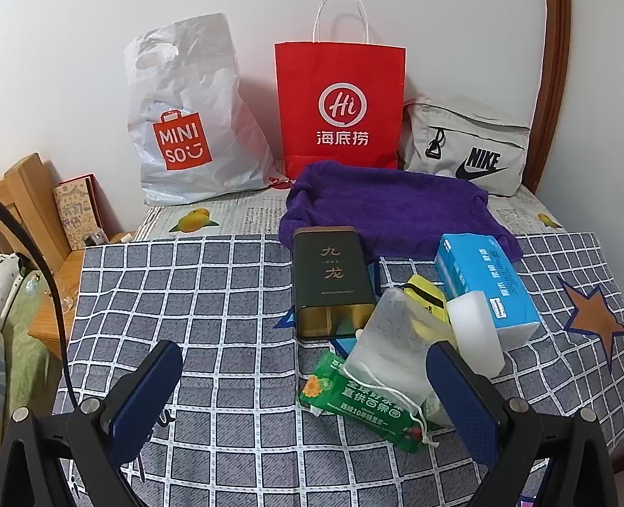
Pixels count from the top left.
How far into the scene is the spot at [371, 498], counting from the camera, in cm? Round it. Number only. 18
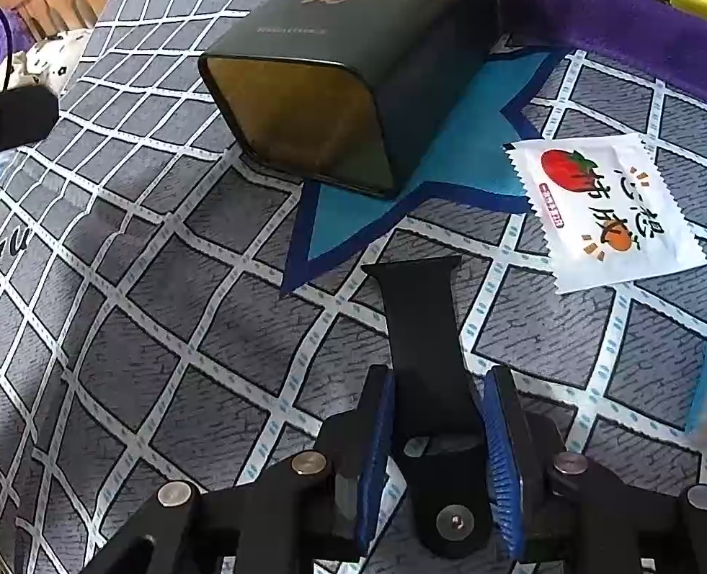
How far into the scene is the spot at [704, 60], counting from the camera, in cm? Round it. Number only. 13
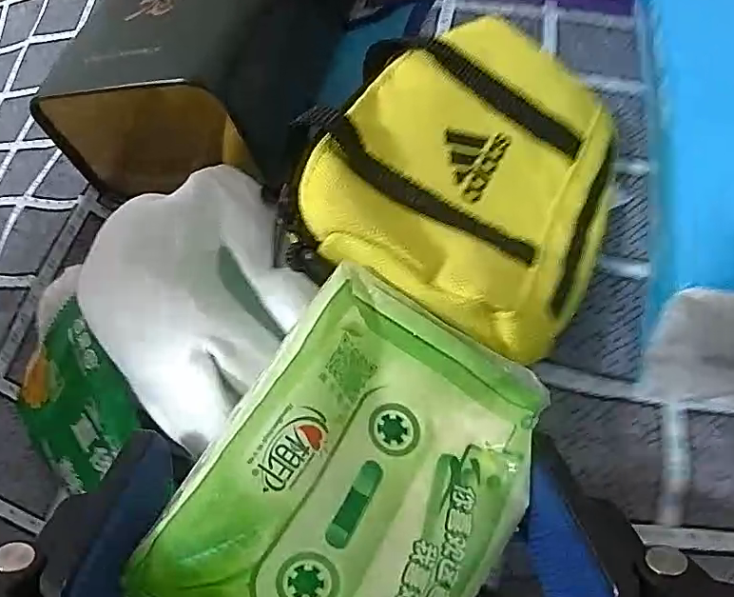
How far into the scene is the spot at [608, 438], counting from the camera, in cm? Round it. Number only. 13
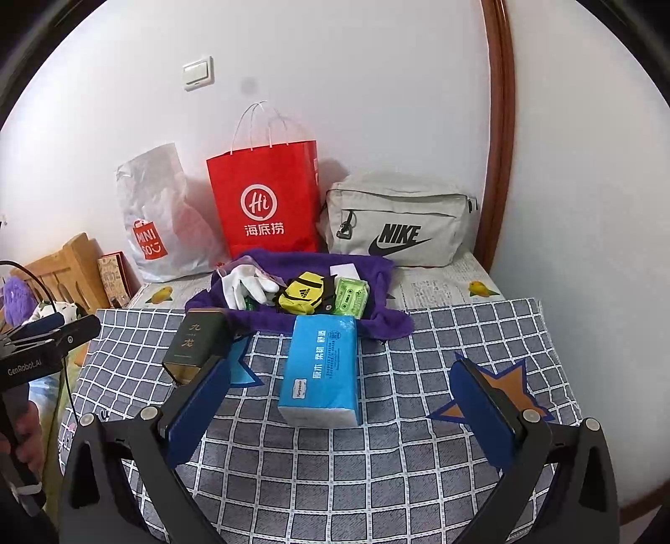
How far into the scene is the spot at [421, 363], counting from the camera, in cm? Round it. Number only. 36
